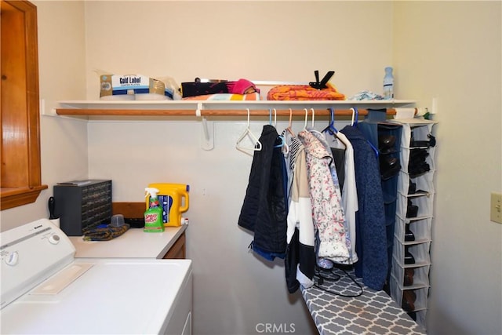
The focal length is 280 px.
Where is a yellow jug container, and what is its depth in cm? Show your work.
Location: (172, 202)
Edge pixels: (169, 183), (176, 226)
Size in the image = √((176 - 169)² + (226 - 183)²) = 44 px
Real size ≈ 28.2 cm
Depth = focal length · real size / size in the image = 280 · 28.2 / 44 = 179.5 cm
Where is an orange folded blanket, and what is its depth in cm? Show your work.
Location: (303, 93)
Edge pixels: (267, 92), (344, 96)
Size in the image = √((344 - 267)² + (96 - 92)²) = 77 px
Real size ≈ 45.3 cm
Depth = focal length · real size / size in the image = 280 · 45.3 / 77 = 164.7 cm
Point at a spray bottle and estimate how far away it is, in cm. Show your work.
Location: (153, 213)
Edge pixels: (151, 187), (154, 231)
Size in the image = √((154 - 151)² + (231 - 187)²) = 44 px
Real size ≈ 26.6 cm
Depth = focal length · real size / size in the image = 280 · 26.6 / 44 = 169.3 cm
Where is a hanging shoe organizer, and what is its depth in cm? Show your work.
Location: (413, 218)
Edge pixels: (410, 315), (418, 119)
Size in the image = √((418 - 410)² + (315 - 119)²) = 196 px
Real size ≈ 111.0 cm
Depth = focal length · real size / size in the image = 280 · 111.0 / 196 = 158.6 cm
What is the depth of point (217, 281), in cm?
200.2
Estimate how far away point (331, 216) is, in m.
1.362
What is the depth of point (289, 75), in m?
1.959
